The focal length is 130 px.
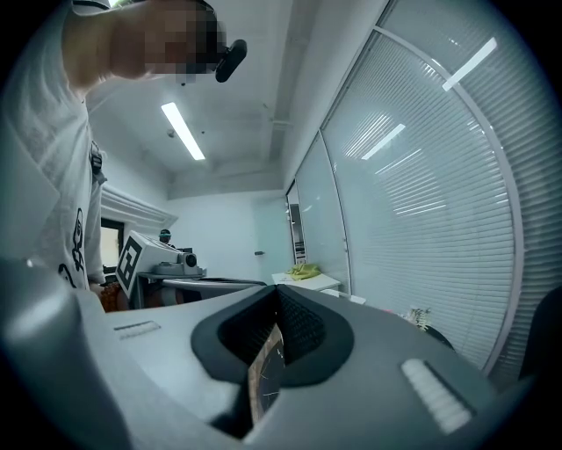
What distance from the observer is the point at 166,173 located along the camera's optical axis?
2.948 m

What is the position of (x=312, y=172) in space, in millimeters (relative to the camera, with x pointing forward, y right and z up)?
(1717, 440, 678)

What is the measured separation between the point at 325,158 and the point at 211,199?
2.990 metres

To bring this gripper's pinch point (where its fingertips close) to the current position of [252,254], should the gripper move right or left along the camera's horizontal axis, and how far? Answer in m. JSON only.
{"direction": "left", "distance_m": 0.666}

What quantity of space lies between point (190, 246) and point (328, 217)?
3.321 m

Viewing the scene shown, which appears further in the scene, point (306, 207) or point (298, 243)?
point (298, 243)

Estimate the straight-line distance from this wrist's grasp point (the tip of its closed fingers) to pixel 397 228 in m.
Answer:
0.899

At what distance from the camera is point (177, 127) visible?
4.263 feet

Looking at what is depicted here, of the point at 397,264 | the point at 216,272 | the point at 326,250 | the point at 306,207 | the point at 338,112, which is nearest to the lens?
the point at 397,264

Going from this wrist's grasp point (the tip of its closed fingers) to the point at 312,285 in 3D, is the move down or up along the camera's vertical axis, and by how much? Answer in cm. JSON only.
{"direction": "down", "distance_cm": 59.9}

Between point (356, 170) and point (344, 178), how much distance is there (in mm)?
158

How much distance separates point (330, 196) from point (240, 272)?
2771 mm

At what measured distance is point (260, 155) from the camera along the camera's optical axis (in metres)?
3.324

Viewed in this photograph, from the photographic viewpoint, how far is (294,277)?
159.2cm

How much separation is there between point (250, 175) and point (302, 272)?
286.6 cm

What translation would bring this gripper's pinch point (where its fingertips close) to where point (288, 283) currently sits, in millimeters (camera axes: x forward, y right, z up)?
(1360, 108, -657)

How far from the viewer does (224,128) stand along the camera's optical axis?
7.436ft

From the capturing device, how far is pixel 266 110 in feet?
6.115

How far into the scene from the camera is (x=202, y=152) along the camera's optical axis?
205.6 centimetres

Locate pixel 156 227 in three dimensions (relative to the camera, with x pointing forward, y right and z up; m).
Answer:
(2.702, -3.171, -0.120)

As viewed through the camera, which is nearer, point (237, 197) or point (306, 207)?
point (306, 207)

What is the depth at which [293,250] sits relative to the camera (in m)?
3.214

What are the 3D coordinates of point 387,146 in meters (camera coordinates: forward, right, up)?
(0.619, 0.666, 0.471)

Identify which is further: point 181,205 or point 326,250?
point 181,205

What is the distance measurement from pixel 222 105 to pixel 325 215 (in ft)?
8.131

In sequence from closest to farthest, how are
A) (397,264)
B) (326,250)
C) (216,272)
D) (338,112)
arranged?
(397,264), (338,112), (326,250), (216,272)

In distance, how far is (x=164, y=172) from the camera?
287.6 cm
